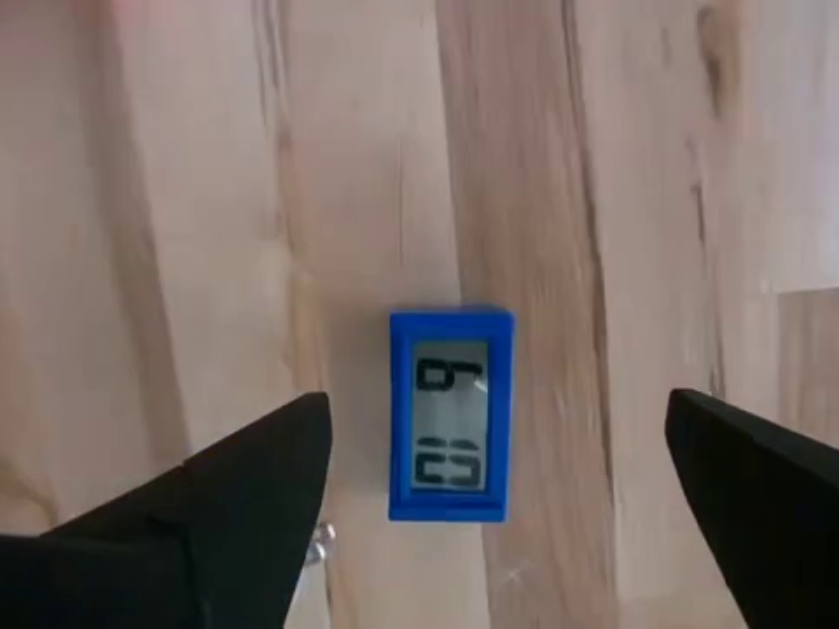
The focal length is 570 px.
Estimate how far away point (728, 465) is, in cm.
8.7
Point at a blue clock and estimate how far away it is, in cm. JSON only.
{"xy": [450, 416], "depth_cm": 16.8}
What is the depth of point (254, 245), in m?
0.169
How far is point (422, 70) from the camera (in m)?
0.163
